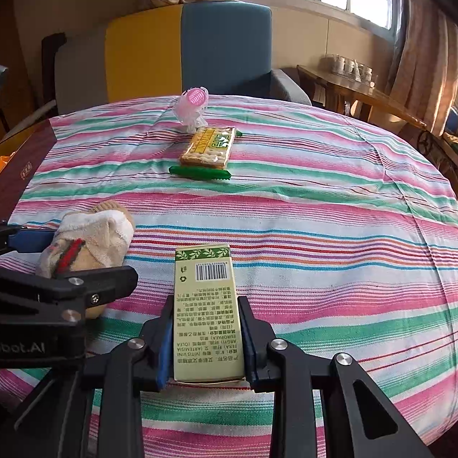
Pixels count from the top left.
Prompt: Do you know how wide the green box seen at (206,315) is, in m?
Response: 0.03 meters

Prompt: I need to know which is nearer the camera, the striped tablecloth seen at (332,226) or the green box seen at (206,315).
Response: The green box

